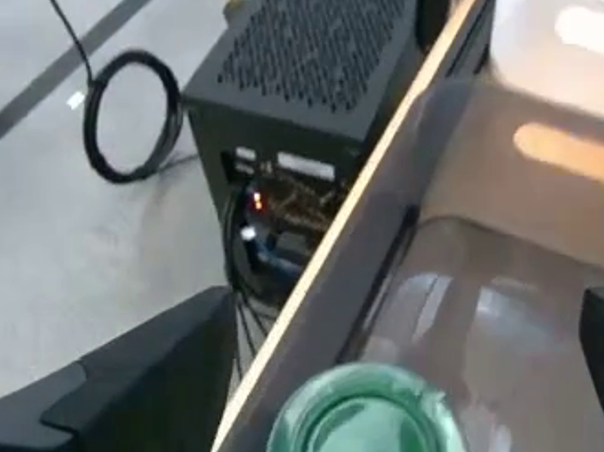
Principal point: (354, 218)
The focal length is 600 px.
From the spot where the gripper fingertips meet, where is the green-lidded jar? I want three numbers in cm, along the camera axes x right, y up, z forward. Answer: (-0.7, -3.0, 1.6)
